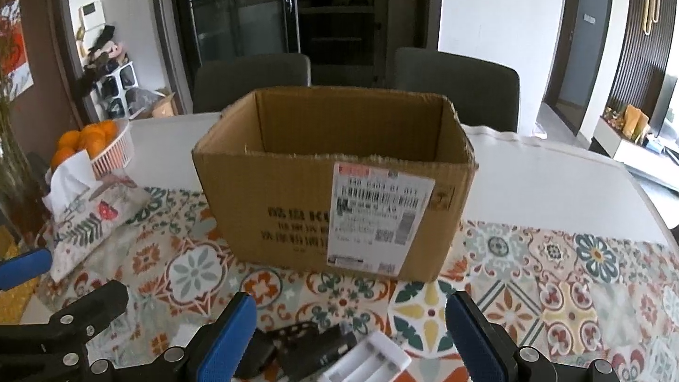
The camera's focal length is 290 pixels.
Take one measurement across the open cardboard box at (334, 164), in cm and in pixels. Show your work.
True span: about 21.2 cm
Edges: (327, 273), (340, 87)
Apparent span = sqrt((340 - 327)^2 + (273 - 87)^2) = 186 px
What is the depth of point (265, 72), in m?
0.641
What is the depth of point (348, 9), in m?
1.819
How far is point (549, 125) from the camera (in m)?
2.357
